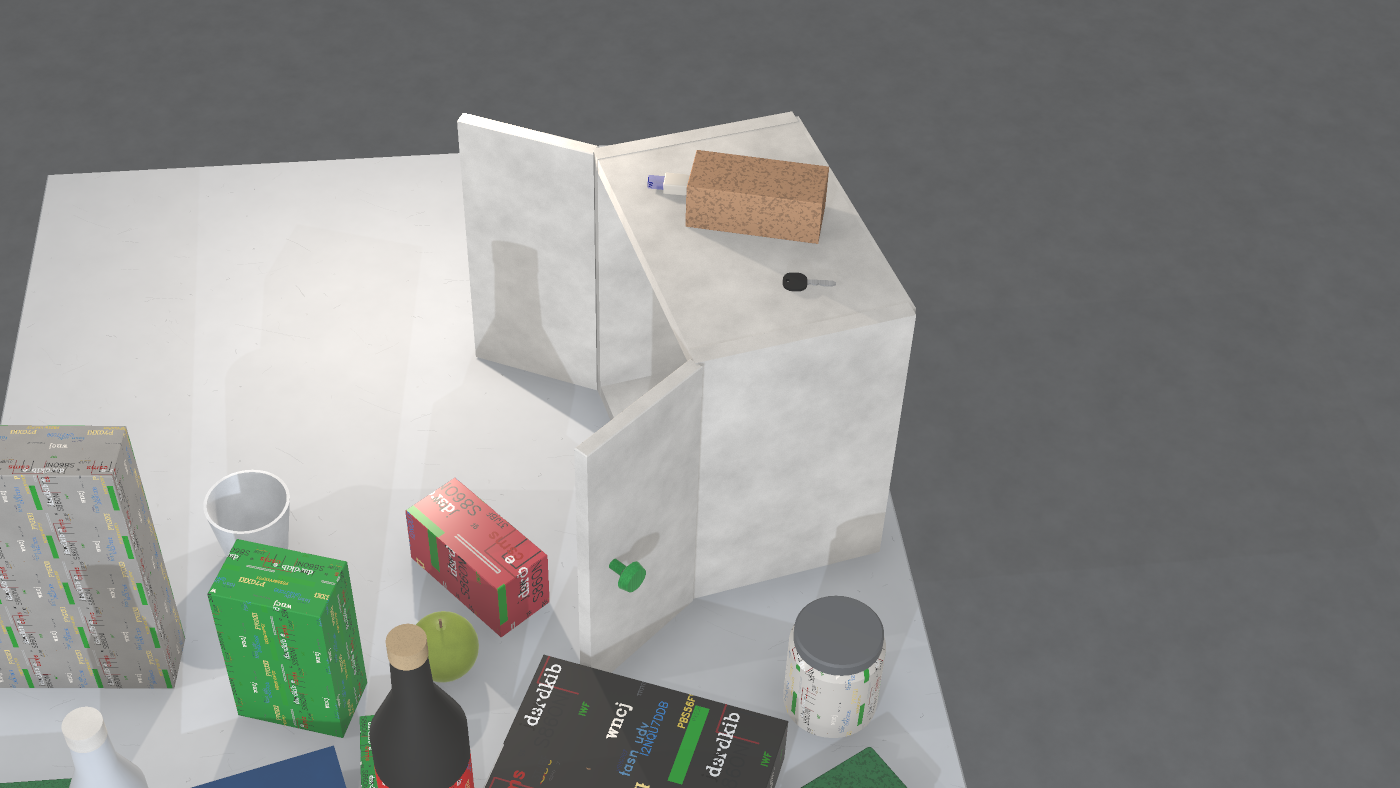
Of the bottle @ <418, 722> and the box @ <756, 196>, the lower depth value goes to the bottle.
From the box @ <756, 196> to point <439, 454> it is 0.48 metres.
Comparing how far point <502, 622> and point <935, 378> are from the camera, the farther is point <935, 378>.
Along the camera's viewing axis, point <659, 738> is 1.59 metres out.
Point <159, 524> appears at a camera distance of 1.82 metres.
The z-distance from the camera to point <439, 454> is 1.90 metres.
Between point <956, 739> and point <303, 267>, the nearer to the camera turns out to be point <303, 267>.
